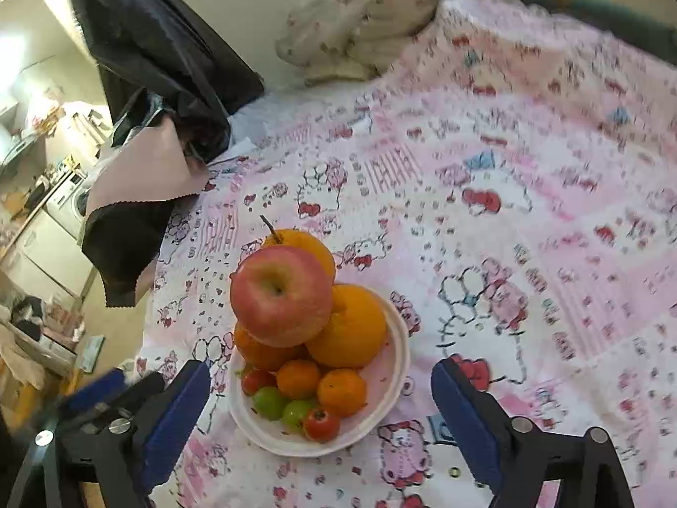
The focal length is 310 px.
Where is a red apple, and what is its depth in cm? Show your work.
Location: (281, 289)
Opposite edges: (252, 253), (310, 337)
Size in the image = √((310 − 252)² + (337 − 253)²) = 102 px
Real size ≈ 7.9 cm
Depth = focal length × real size / size in the image = 310 × 7.9 / 102 = 24.0 cm
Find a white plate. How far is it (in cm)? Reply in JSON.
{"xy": [385, 374], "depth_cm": 27.5}
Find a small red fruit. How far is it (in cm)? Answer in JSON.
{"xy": [320, 425], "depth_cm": 23.4}
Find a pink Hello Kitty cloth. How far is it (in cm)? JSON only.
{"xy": [525, 184], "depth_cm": 31.8}
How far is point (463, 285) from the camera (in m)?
0.298
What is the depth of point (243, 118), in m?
1.071
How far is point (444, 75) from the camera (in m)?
0.551
